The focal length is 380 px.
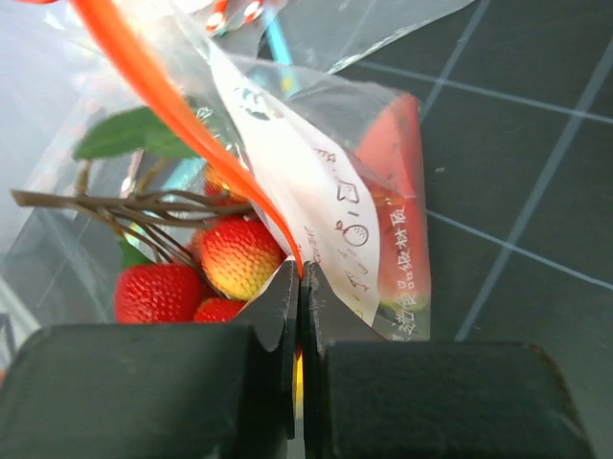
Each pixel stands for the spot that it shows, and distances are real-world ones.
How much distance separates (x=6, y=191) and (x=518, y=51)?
62.0 cm

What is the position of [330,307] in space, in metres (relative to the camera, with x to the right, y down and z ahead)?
(0.006, 0.020, 0.097)

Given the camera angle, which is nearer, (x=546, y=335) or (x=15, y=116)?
(x=546, y=335)

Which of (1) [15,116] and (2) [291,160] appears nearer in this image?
(2) [291,160]

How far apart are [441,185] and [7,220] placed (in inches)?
21.06

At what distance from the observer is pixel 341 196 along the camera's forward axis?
0.143 meters

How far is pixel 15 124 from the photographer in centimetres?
48.9

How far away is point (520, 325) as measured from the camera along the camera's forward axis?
0.242m

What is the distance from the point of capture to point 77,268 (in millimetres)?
406

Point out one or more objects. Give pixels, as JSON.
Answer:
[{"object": "zipper", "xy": [158, 81]}, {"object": "red watermelon wedge", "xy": [397, 182]}]

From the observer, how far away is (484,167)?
27.9cm

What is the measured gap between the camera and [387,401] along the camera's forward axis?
35 mm

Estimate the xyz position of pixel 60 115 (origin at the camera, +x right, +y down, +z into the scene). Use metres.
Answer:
(-0.340, -0.157, 0.510)

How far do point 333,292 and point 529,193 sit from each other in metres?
0.218

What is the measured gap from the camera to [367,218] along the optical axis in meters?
0.146

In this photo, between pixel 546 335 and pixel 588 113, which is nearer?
pixel 546 335

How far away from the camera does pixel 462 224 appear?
0.275 metres

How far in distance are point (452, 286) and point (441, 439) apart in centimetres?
25.5
